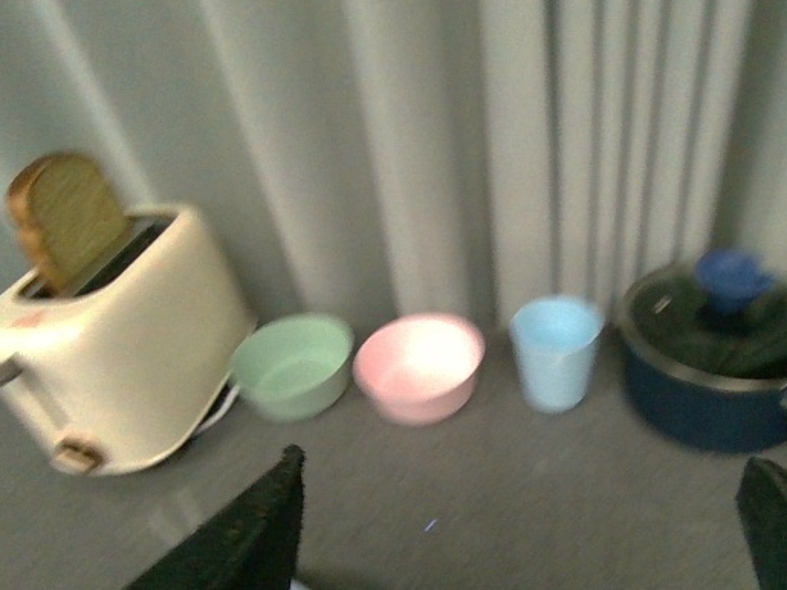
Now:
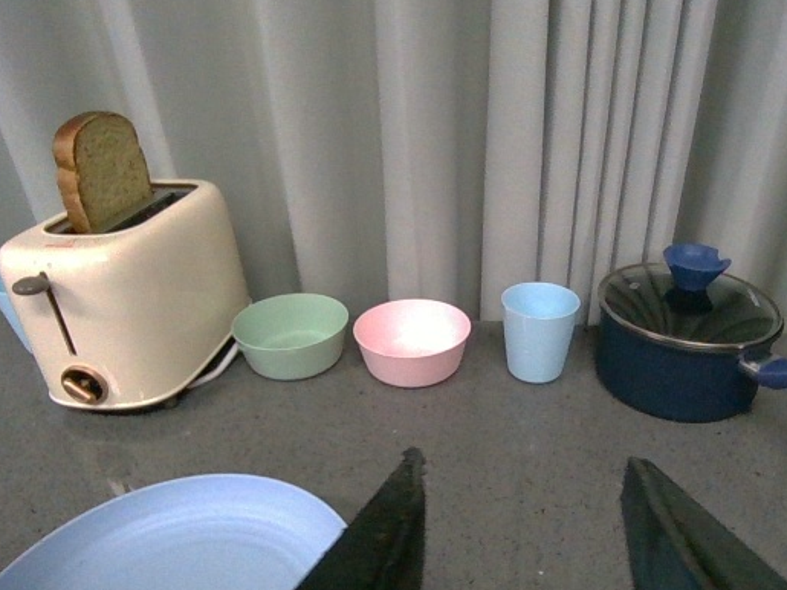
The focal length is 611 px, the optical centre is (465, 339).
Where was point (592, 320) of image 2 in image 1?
[619, 323]
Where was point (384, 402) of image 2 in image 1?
[393, 442]
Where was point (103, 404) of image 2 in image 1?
[103, 469]
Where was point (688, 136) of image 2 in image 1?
[724, 118]
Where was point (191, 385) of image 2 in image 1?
[194, 434]
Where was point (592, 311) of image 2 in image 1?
[618, 317]
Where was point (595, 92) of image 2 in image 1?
[609, 78]
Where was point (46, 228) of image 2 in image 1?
[17, 293]
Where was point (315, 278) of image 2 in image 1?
[317, 294]
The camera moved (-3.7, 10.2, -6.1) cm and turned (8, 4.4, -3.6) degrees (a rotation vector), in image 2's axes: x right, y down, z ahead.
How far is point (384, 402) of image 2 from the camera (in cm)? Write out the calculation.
Same point in image 1: (393, 442)
Lens distortion: small
Corrected for the turn = (393, 442) rotated by (-8, -4.4, 3.6) degrees = (332, 528)
Parallax in y = 528 - 402 = 126 px
Pixels from centre = 528 - 339 = 189 px
Depth = (focal length * move down - pixels from centre * move ahead) / parallax = (611 * 10.2 - 189 * (-6.1)) / 126 = (6232.2 - (-1152.9)) / 126 = 7385.1 / 126 = 58.6 cm
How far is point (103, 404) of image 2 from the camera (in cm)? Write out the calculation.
Same point in image 1: (103, 469)
Lens distortion: small
Corrected for the turn = (103, 469) rotated by (-8, -4.4, 3.6) degrees = (9, 544)
Parallax in y = 544 - 404 = 140 px
Pixels from centre = 544 - 339 = 205 px
Depth = (focal length * move down - pixels from centre * move ahead) / parallax = (611 * 10.2 - 205 * (-6.1)) / 140 = (6232.2 - (-1250.5)) / 140 = 7482.7 / 140 = 53.4 cm
